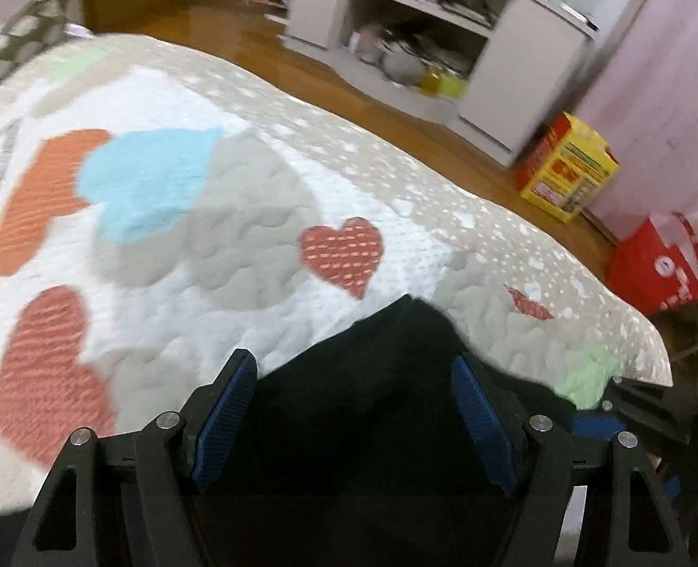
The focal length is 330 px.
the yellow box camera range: 87 cm
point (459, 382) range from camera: 10 cm
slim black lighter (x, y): not in view
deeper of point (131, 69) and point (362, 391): point (131, 69)
